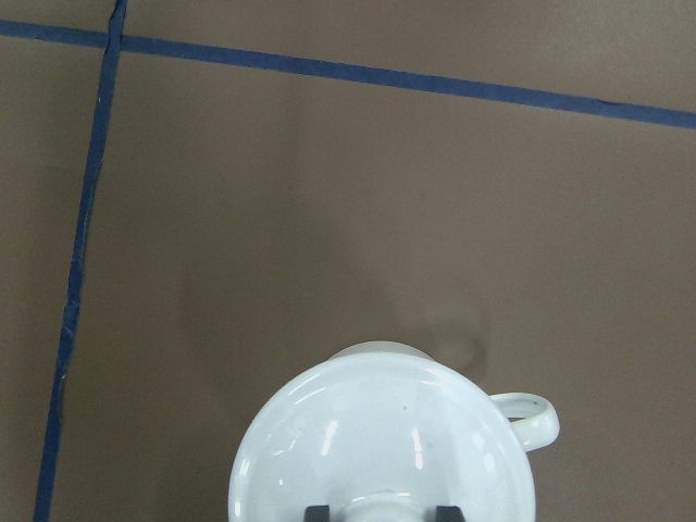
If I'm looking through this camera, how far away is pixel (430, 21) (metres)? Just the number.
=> 0.301
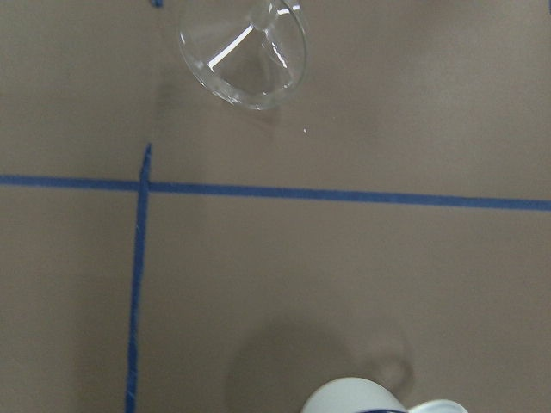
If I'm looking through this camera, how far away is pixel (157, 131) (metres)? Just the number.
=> 0.376
